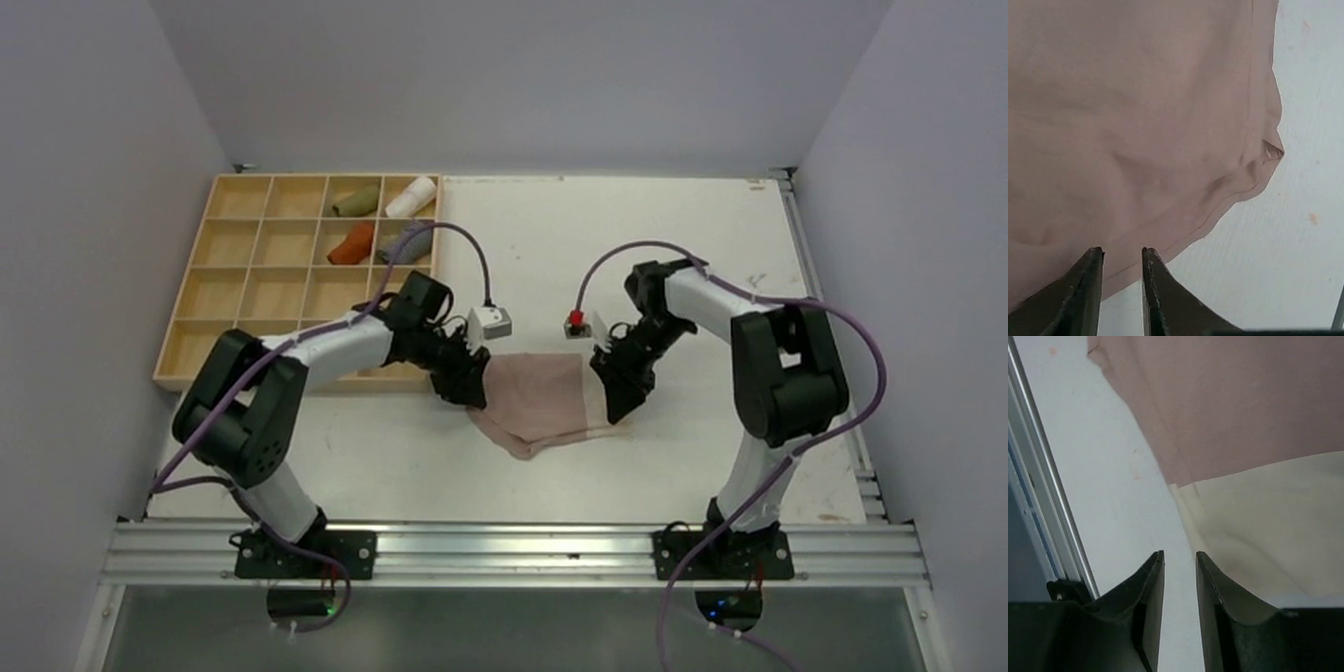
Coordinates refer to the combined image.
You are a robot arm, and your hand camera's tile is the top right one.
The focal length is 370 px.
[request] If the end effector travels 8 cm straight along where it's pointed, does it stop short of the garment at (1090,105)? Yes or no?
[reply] No
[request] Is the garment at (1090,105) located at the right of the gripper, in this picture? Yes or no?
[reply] No
